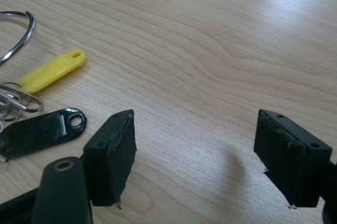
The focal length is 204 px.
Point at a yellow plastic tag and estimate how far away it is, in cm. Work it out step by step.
Location: (52, 70)
Opposite edges: (21, 89), (85, 51)
Apparent size = sqrt((85 - 21)**2 + (89 - 51)**2) = 74 px
Physical size ~ 4.6 cm
Depth = focal length * physical size / apparent size = 204 * 4.6 / 74 = 12.7 cm
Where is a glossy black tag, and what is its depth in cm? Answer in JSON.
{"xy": [37, 134], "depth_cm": 11.5}
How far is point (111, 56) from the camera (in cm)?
15.1
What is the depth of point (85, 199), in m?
0.051
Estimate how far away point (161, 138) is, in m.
0.123
